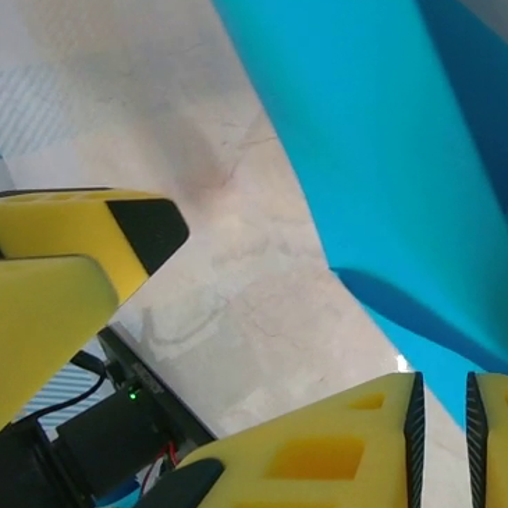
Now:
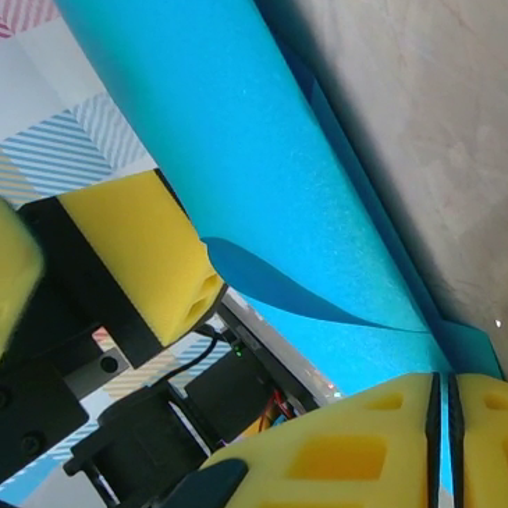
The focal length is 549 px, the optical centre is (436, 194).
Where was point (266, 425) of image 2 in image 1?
[147, 480]
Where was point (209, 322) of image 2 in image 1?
[93, 352]
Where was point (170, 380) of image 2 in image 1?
[40, 419]
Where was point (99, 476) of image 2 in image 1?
out of view
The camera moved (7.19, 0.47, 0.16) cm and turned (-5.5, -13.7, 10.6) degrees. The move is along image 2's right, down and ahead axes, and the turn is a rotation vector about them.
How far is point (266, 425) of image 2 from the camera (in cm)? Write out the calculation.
Same point in image 1: (147, 480)
Lens distortion: small
Without the rotation = (147, 480) rotated by (5.5, 13.7, -10.6) degrees = (351, 428)
Parallax in x = 351 - 266 = 85 px
Pixels from centre = 351 - 436 = -85 px
Depth = (focal length · move right - pixels from centre · move ahead) / parallax = (549 · 7.19 - (-85) · 0.16) / 85 = (3947.31 - (-13.6)) / 85 = 3960.91 / 85 = 46.6 cm
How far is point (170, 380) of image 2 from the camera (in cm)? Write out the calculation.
Same point in image 1: (40, 419)
Lens distortion: small
Without the rotation = (40, 419) rotated by (5.5, 13.7, -10.6) degrees = (257, 385)
Parallax in x = 257 - 170 = 87 px
Pixels from centre = 257 - 436 = -179 px
Depth = (focal length · move right - pixels from centre · move ahead) / parallax = (549 · 7.19 - (-179) · 0.16) / 87 = (3947.31 - (-28.64)) / 87 = 3975.95 / 87 = 45.7 cm
